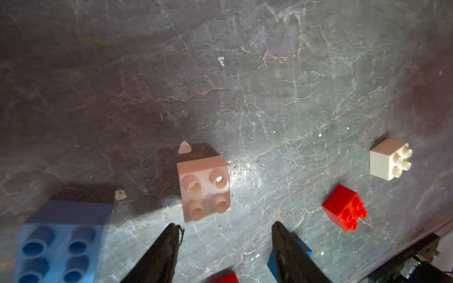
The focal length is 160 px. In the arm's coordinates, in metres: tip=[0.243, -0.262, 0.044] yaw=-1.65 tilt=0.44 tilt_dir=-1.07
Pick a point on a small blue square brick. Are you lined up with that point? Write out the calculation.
Small blue square brick: at (62, 235)
Going straight down, the gripper lands at: (210, 200)
Error right in the image ≈ -0.080 m
Error up in the image ≈ 0.011 m (measured parallel to the ground, though from here the point appears below the landing spot)
Image right, in the arm's axes = (cos(yaw), sin(yaw)) = (cos(-1.65), sin(-1.65)) = (-0.079, -0.997)
Image up, in the arm's axes = (-sin(yaw), cos(yaw)) = (0.997, -0.079)
Move = error right * image right + error up * image up = -0.080 * (-0.079, -0.997) + 0.011 * (0.997, -0.079) = (0.017, 0.079) m
New position = tip + move = (0.243, -0.262) + (0.017, 0.079) = (0.260, -0.183) m
Distance to move = sqrt(0.017^2 + 0.079^2) = 0.081 m
Lined up (within 0.02 m)? 0.081 >= 0.02, so no
